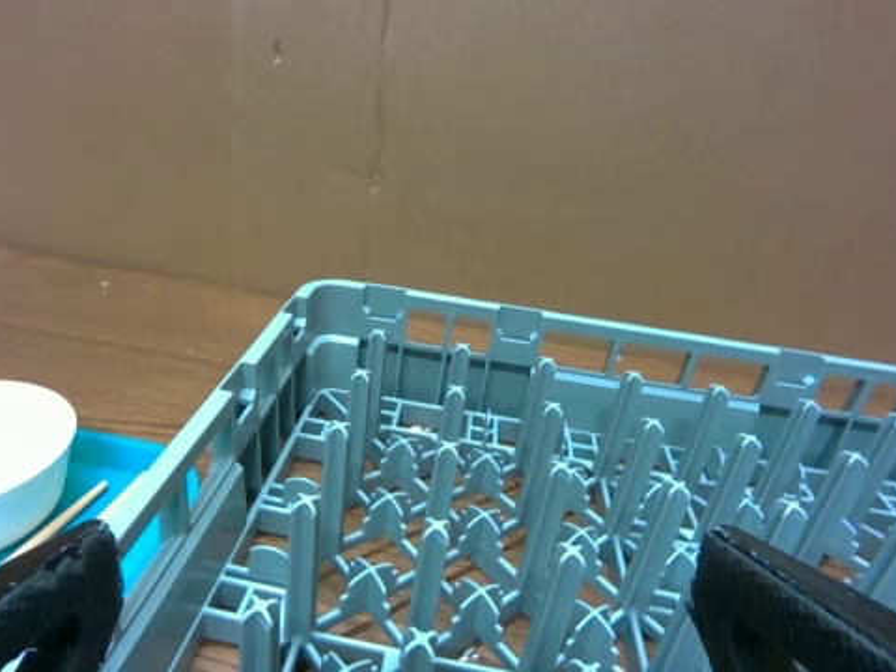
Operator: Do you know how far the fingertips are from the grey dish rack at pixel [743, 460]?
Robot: The grey dish rack lies roughly 30.4 cm from the fingertips.
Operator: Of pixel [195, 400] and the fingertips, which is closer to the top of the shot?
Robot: Pixel [195, 400] is nearer the top of the shot than the fingertips.
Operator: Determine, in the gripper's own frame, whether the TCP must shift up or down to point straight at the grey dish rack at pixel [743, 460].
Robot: For pointing at the grey dish rack at pixel [743, 460], the required vertical shift in the end effector's frame is down.
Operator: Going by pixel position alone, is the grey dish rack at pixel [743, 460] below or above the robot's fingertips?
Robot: In the image, the grey dish rack at pixel [743, 460] is above the robot's fingertips.
